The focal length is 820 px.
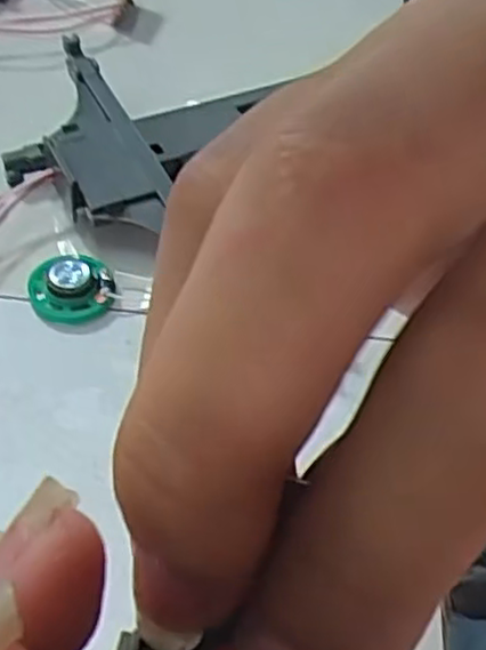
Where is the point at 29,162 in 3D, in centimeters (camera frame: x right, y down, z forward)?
(-7.7, -5.8, 29.8)

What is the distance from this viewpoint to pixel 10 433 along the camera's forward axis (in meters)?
0.229

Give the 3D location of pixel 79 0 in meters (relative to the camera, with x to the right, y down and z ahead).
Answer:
(-0.078, -0.153, 0.399)

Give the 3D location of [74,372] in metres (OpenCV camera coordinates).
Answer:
(-0.051, 0.014, 0.246)

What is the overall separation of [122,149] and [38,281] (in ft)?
0.203

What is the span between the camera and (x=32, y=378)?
243mm

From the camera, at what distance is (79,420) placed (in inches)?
9.20

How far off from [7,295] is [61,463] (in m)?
0.069

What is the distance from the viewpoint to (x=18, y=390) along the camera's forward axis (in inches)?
9.42

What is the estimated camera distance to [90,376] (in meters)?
0.245

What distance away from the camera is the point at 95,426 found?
23.3cm

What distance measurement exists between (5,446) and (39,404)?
0.054 ft

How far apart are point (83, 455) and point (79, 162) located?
0.109 m

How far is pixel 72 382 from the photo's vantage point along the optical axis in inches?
9.58

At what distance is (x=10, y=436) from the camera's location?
0.748ft

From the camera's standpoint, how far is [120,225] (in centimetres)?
27.6
